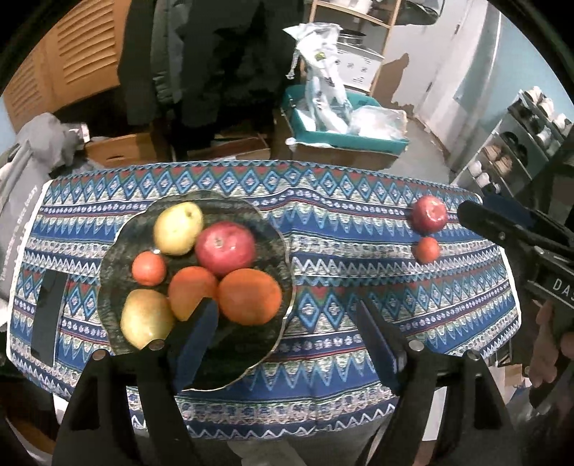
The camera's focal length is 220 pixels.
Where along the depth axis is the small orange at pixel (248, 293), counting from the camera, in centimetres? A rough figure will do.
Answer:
About 20 centimetres
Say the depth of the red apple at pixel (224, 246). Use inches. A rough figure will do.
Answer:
About 9 inches
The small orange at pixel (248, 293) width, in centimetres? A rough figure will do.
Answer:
About 6 centimetres
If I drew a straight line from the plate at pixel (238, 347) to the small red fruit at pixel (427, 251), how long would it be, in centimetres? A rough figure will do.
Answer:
About 32 centimetres
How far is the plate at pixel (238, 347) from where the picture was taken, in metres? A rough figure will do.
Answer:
About 0.22 metres
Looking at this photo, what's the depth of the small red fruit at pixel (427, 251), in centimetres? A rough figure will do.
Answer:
About 31 centimetres
